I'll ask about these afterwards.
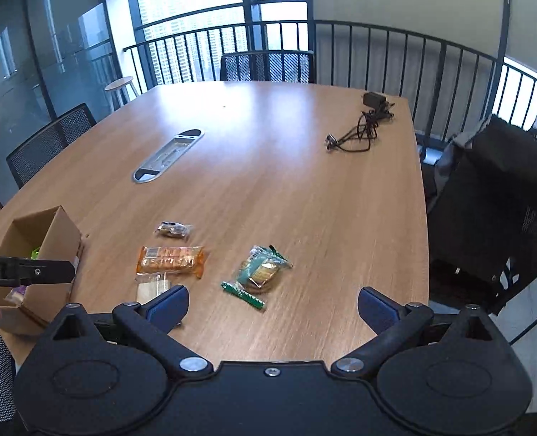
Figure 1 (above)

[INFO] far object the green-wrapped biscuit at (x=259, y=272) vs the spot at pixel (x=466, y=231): spot at pixel (x=466, y=231)
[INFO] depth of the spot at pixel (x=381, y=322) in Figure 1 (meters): 0.102
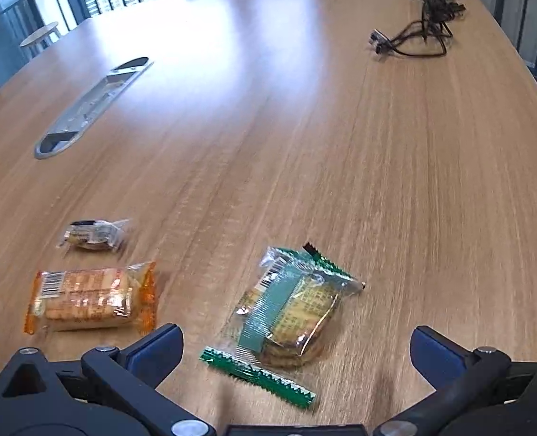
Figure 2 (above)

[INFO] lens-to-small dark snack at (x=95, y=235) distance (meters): 0.249
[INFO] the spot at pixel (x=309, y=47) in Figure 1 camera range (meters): 1.538
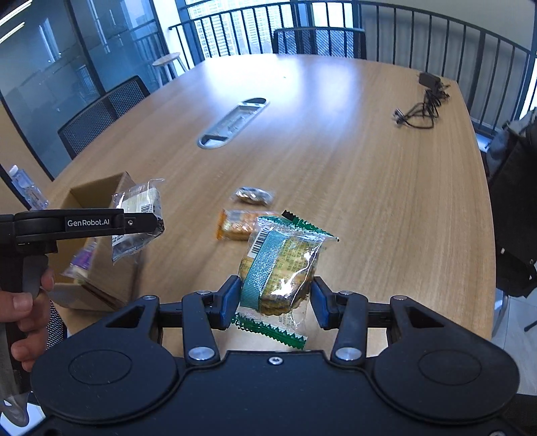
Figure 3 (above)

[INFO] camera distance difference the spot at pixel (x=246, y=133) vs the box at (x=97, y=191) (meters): 0.170
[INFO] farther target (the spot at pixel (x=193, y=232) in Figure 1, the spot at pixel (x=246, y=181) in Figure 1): spot at pixel (x=246, y=181) in Figure 1
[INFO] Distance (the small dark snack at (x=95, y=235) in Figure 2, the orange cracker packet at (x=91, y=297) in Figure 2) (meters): 0.062
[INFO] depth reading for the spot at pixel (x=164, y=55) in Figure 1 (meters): 1.936
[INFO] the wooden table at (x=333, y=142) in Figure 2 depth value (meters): 0.298
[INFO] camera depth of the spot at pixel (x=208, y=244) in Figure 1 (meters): 0.414
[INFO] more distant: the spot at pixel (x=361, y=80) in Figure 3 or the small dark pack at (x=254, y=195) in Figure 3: spot at pixel (x=361, y=80) in Figure 3
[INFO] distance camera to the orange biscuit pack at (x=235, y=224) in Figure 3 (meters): 0.350
